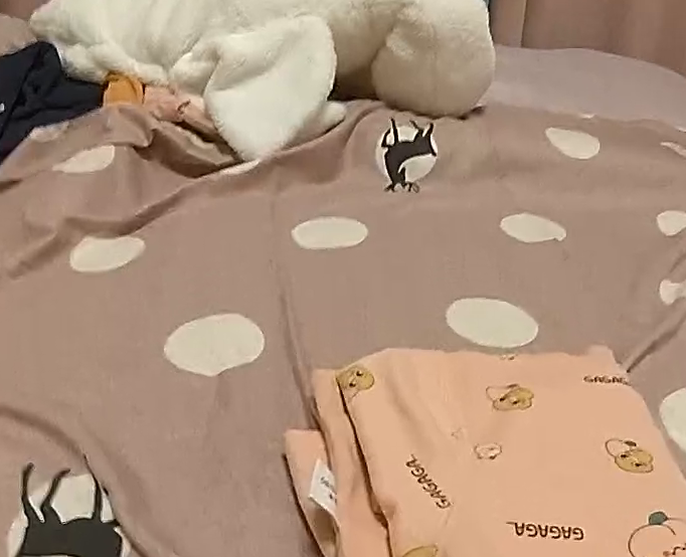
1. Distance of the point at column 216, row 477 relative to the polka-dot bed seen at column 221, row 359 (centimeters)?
~9.8 cm
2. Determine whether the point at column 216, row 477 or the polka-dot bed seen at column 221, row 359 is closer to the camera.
The point at column 216, row 477 is nearer the lens.
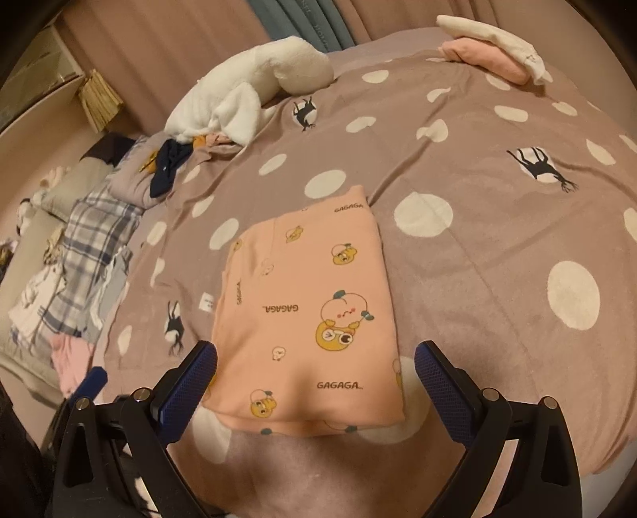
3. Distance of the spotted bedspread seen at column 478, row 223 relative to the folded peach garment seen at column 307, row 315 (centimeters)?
~18.2 cm
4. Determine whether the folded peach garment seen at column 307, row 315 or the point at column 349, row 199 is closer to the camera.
The folded peach garment seen at column 307, row 315 is nearer the lens.
